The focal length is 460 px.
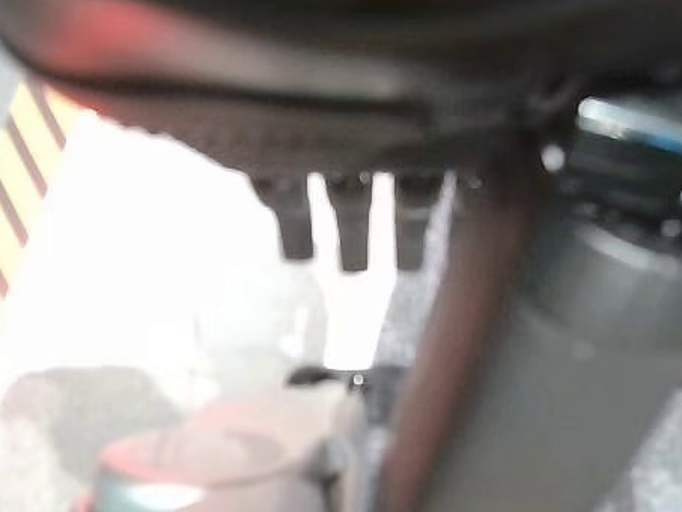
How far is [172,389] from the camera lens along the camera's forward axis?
519 millimetres

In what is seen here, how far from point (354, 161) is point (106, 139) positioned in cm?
59.9

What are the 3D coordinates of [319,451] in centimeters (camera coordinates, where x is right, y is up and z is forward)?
(-0.9, -8.5, 19.1)

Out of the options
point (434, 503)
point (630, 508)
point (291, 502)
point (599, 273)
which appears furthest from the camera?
point (630, 508)

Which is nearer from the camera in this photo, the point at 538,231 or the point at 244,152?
the point at 538,231

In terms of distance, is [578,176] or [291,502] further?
[291,502]

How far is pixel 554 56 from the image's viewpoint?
4.6cm

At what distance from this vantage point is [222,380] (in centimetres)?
51.7

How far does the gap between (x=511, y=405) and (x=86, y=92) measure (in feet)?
0.209

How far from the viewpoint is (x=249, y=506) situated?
0.126m

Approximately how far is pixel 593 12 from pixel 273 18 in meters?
0.030

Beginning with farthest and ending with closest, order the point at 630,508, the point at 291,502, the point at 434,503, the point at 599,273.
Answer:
the point at 630,508
the point at 291,502
the point at 434,503
the point at 599,273

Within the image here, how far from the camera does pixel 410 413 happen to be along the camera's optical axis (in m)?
0.070

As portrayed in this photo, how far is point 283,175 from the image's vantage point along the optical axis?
0.284 ft

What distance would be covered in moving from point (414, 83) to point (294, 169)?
0.030 metres

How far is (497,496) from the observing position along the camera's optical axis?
0.195ft

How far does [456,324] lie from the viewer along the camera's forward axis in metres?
0.059

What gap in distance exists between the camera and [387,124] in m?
0.058

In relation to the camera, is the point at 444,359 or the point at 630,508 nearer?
the point at 444,359

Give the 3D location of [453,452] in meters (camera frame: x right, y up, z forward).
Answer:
(0.015, -0.027, 0.059)

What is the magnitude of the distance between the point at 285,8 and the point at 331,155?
0.025 m

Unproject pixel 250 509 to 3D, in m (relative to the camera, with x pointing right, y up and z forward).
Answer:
(-0.025, -0.071, 0.125)
